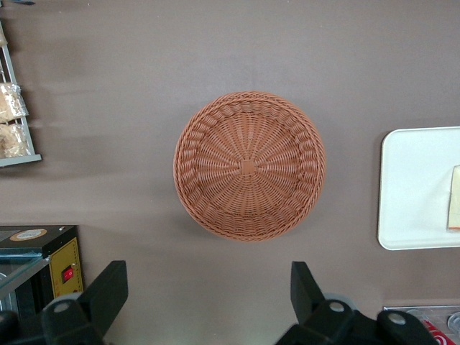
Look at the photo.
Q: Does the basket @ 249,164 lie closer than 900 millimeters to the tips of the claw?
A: Yes
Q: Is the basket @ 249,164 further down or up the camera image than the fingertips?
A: Up
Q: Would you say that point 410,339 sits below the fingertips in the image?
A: Yes
